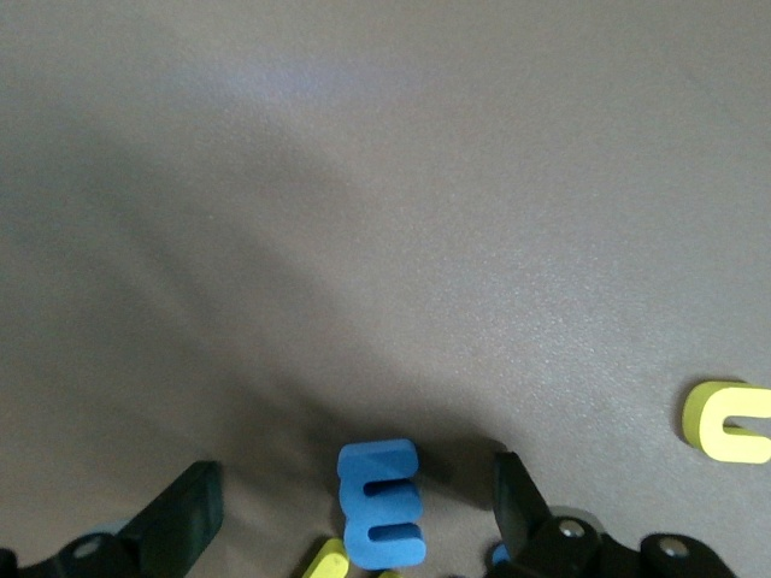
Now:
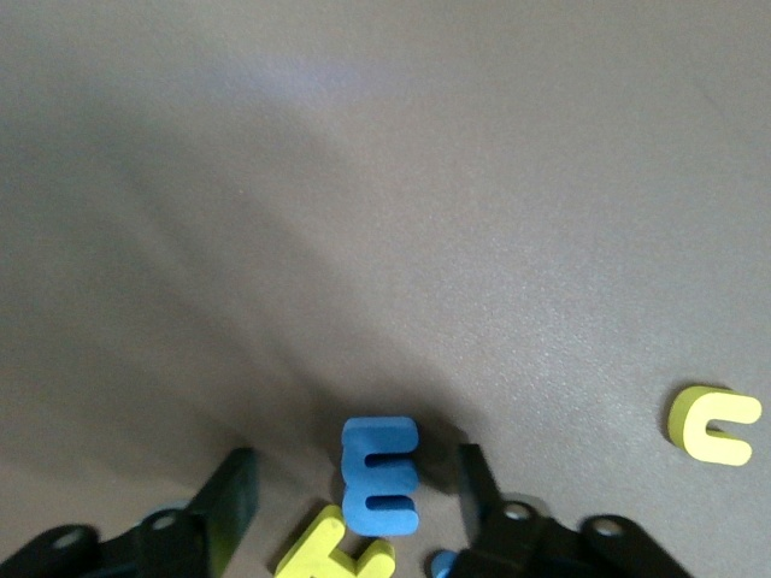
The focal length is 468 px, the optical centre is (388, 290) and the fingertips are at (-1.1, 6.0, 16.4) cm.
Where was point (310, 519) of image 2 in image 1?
[311, 556]
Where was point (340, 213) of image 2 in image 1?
[316, 231]
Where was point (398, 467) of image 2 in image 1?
[399, 494]
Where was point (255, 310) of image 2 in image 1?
[236, 338]
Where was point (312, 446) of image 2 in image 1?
[307, 477]
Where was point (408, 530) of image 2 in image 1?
[416, 559]
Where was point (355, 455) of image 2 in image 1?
[353, 484]
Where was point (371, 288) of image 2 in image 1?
[356, 307]
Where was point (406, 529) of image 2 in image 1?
[414, 558]
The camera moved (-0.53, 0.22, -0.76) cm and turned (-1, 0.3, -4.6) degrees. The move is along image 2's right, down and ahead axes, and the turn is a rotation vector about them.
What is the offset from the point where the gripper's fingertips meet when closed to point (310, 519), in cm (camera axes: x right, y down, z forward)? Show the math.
In image 1: (311, 556)
Lens distortion: small
With the camera's turn undone = (311, 556) rotated by (1, -0.3, 4.6) degrees = (289, 539)
Disparity in x = 289 − 310 = -21 px
Pixels from centre = 289 − 388 = -99 px
Depth = (focal length × move right − pixels from centre × move ahead) ÷ disparity = (468 × (-0.53) − (-99) × (-0.76)) ÷ (-21) = (-248.04 − 75.24) ÷ (-21) = -323.28 ÷ (-21) = 15.4 cm
Right of the camera = (x − centre x) × depth ÷ focal length = (310 − 388) × 15.4 ÷ 468 = -2.6 cm
Down from the camera = (y − centre y) × depth ÷ focal length = (519 − 290) × 15.4 ÷ 468 = 7.5 cm
From the fingertips = (right, down, depth) − fingertips = (-2.6, 7.5, 15.4) − (-1.1, 6.0, 16.4) = (-1.5, 1.5, -1.0) cm
Between the fingers? maybe
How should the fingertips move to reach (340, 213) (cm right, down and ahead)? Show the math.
In image 1: (316, 231)
Lens distortion: small
With the camera's turn undone = (316, 231) rotated by (1, -0.3, 4.6) degrees = (319, 217)
Disparity in x = 319 − 340 = -21 px
Pixels from centre = 319 − 388 = -69 px
Depth = (focal length × move right − pixels from centre × move ahead) ÷ disparity = (468 × (-0.53) − (-69) × (-0.76)) ÷ (-21) = (-248.04 − 52.44) ÷ (-21) = -300.48 ÷ (-21) = 14.3 cm
Right of the camera = (x − centre x) × depth ÷ focal length = (340 − 388) × 14.3 ÷ 468 = -1.5 cm
Down from the camera = (y − centre y) × depth ÷ focal length = (213 − 290) × 14.3 ÷ 468 = -2.4 cm
From the fingertips = (right, down, depth) − fingertips = (-1.5, -2.4, 14.3) − (-1.1, 6.0, 16.4) = (-0.4, -8.4, -2.1) cm
Between the fingers? no
